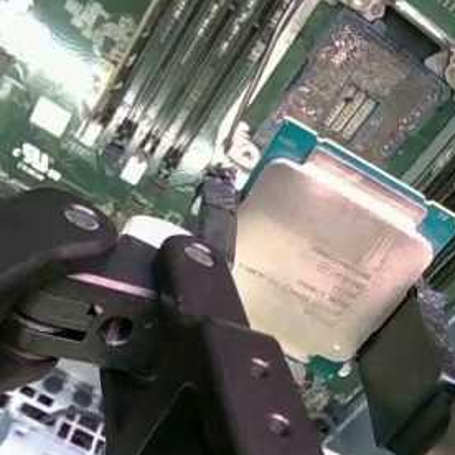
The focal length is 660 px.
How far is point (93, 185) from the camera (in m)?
0.272
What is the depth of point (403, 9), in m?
0.224
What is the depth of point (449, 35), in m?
0.233
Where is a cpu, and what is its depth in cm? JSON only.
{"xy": [360, 223], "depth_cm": 13.8}
